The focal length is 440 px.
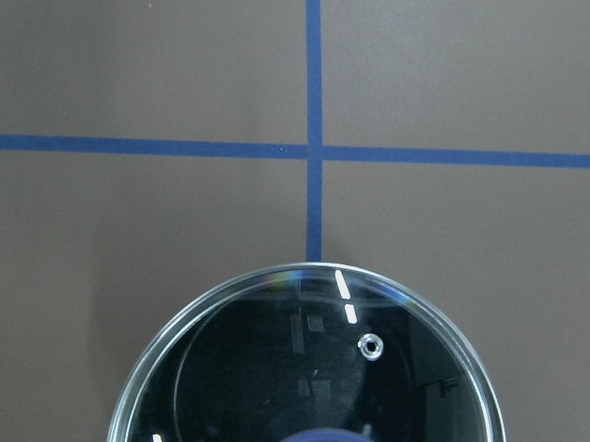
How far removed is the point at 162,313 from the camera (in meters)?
0.276

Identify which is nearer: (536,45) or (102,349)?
(102,349)

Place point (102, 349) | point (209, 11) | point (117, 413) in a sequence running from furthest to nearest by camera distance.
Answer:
1. point (209, 11)
2. point (102, 349)
3. point (117, 413)

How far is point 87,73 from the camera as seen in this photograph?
284mm

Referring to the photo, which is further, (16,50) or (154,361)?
(16,50)

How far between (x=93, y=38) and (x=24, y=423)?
9.77 inches

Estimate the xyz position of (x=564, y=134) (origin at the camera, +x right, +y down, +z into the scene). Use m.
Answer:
(0.190, -0.061, 0.309)

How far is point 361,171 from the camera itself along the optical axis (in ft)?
0.966

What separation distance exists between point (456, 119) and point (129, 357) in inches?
10.53

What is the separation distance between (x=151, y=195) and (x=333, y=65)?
151 millimetres

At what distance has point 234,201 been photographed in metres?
0.286

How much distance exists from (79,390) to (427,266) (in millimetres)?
236

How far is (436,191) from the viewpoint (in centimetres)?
29.8

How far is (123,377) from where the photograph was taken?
271mm

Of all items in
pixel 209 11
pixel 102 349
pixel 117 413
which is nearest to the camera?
pixel 117 413

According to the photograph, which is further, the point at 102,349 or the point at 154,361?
the point at 102,349

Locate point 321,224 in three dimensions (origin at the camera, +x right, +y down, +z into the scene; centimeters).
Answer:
(1.8, 0.3, 28.9)

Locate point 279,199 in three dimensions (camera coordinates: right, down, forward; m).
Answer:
(-0.010, -0.014, 0.288)

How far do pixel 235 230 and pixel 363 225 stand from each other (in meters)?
0.085

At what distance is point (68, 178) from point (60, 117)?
0.040 m

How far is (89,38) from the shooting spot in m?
0.286

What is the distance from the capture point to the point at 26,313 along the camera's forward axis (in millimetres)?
269

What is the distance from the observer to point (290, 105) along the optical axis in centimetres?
29.4
